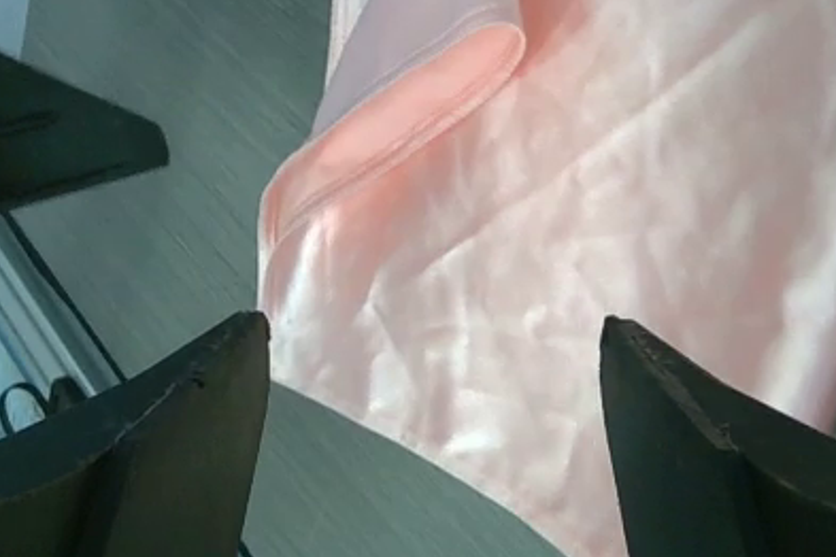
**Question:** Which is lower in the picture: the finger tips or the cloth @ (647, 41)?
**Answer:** the finger tips

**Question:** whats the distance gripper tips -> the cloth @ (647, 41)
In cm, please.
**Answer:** 15.2 centimeters

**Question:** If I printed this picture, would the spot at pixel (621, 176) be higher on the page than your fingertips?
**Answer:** yes

